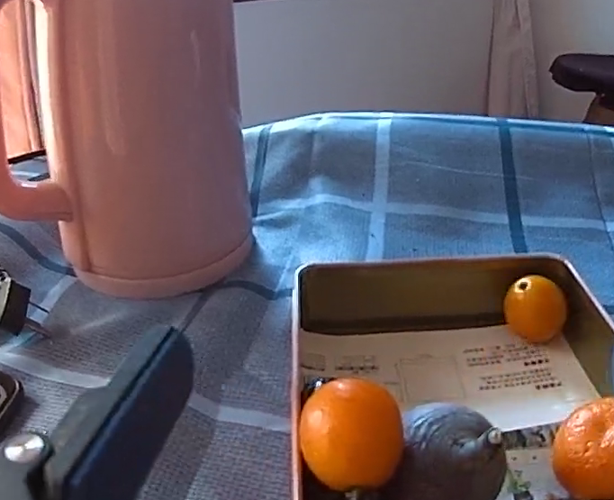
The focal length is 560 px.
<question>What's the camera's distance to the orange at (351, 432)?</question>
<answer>The camera's distance to the orange at (351, 432) comes out to 0.174 m.</answer>
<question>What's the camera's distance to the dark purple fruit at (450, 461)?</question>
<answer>The camera's distance to the dark purple fruit at (450, 461) comes out to 0.178 m.</answer>
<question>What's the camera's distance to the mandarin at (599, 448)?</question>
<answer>The camera's distance to the mandarin at (599, 448) comes out to 0.184 m.</answer>
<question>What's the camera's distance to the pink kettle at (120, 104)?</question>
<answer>The camera's distance to the pink kettle at (120, 104) comes out to 0.299 m.</answer>
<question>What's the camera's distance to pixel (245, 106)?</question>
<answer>The camera's distance to pixel (245, 106) comes out to 1.348 m.</answer>
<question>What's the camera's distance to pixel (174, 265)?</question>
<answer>The camera's distance to pixel (174, 265) comes out to 0.344 m.</answer>
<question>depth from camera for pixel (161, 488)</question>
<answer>Relative to the camera, pixel (161, 488) sits at a depth of 0.215 m.</answer>
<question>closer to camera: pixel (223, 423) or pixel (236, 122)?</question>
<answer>Between pixel (236, 122) and pixel (223, 423), the nearer to the camera turns out to be pixel (223, 423).</answer>
